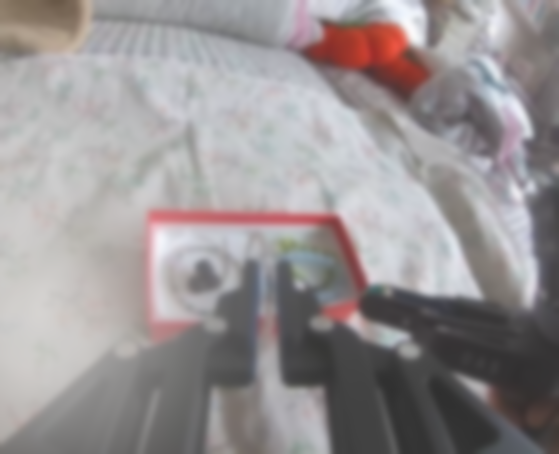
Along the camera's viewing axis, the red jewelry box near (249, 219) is 243 millimetres out.
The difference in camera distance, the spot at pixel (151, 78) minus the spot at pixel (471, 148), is -268 millimetres.
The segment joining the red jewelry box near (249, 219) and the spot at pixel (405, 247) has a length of 250 millimetres.
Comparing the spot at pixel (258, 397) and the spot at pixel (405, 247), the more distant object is the spot at pixel (405, 247).
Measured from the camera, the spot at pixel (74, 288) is 187 millimetres away.
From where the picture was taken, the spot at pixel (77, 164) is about 259 millimetres away.
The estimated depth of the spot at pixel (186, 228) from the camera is 223 millimetres.
